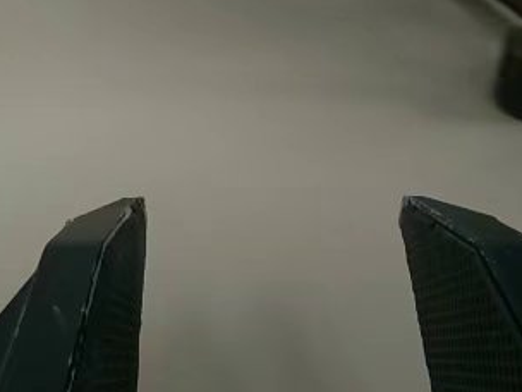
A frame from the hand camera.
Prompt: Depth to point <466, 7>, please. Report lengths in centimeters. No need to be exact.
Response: about 26 cm

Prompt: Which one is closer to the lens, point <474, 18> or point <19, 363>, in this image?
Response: point <19, 363>

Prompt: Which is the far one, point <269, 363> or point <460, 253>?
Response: point <269, 363>

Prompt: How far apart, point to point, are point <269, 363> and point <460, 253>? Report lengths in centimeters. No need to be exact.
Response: about 5 cm

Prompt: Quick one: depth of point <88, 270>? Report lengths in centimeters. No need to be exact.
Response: about 7 cm

